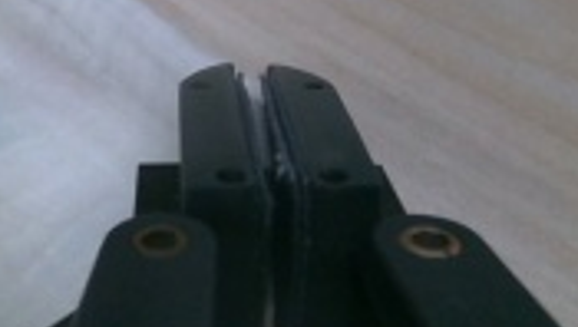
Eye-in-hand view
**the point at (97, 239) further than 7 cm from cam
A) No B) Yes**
B)

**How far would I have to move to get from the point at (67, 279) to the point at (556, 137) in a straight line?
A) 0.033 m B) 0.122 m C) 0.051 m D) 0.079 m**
D)

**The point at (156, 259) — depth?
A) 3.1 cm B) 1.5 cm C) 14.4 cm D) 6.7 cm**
D)

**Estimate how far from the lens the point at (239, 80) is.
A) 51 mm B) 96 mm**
B)

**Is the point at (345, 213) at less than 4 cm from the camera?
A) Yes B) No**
B)

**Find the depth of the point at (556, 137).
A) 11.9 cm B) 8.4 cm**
A)

